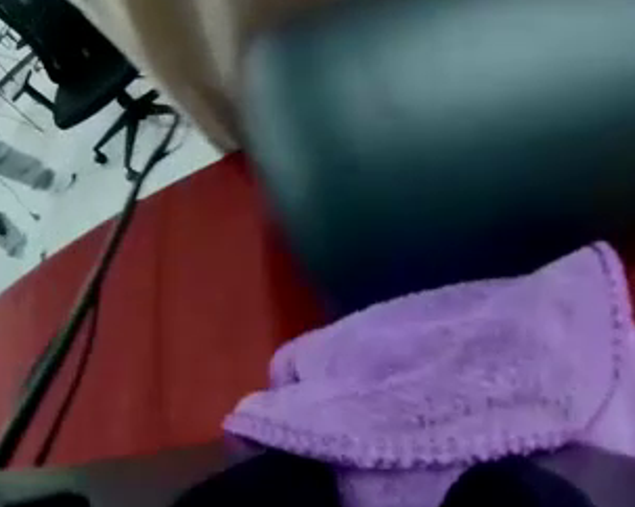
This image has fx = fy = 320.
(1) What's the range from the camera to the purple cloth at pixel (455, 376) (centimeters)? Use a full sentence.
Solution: The depth of the purple cloth at pixel (455, 376) is 5.3 cm.
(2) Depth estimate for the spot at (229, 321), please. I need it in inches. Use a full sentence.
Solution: The distance from the camera to the spot at (229, 321) is 7.9 in.
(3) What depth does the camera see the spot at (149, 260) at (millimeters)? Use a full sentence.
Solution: From the viewpoint of this photo, the spot at (149, 260) is 239 mm away.
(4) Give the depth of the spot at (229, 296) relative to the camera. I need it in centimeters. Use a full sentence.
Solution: From the viewpoint of this photo, the spot at (229, 296) is 20.7 cm away.
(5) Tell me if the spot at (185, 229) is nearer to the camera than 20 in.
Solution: Yes.
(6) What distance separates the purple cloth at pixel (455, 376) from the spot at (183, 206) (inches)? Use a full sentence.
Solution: distance from the purple cloth at pixel (455, 376) to the spot at (183, 206) is roughly 9.6 in
